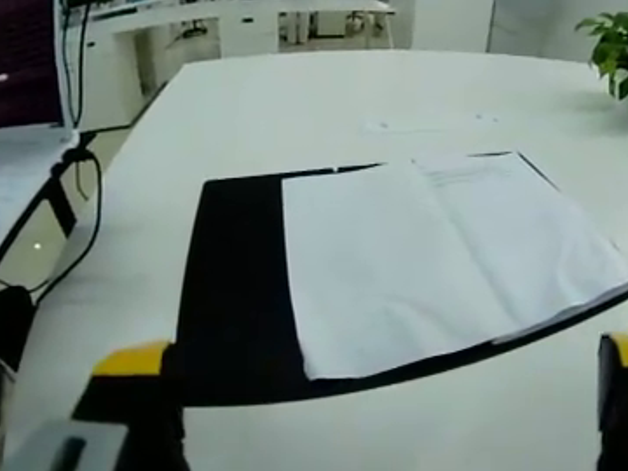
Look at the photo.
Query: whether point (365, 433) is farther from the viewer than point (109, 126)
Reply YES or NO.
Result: NO
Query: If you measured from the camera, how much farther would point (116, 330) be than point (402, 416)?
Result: approximately 69 mm
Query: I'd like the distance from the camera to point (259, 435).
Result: approximately 245 mm
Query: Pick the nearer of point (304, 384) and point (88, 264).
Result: point (304, 384)
